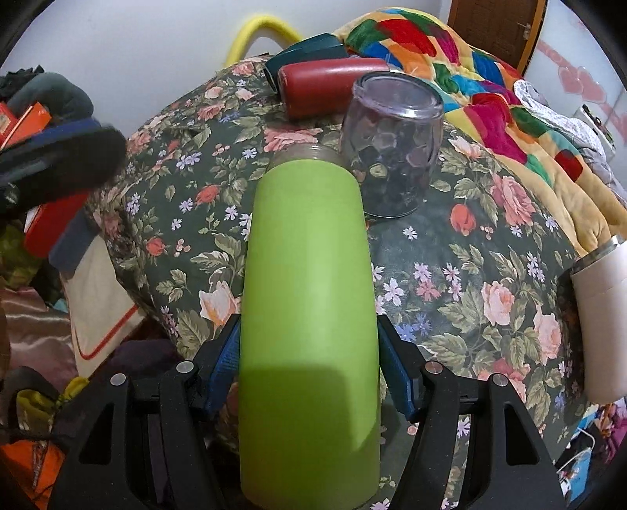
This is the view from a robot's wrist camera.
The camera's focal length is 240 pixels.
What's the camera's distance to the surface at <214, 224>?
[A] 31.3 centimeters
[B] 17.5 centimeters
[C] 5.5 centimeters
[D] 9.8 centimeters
B
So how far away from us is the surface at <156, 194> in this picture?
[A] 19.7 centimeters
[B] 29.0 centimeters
A
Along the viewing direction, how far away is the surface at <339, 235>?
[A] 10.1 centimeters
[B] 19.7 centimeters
A
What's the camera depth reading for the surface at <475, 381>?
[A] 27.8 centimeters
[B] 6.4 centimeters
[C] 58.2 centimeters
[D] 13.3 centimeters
B
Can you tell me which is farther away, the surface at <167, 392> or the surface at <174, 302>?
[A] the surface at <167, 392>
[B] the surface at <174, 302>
B
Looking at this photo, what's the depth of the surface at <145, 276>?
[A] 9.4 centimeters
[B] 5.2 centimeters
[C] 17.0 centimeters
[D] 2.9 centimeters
C
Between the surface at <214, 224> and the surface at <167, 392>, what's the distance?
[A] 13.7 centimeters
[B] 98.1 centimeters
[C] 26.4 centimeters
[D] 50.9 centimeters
A
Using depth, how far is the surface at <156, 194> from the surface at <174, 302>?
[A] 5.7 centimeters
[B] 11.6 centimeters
B
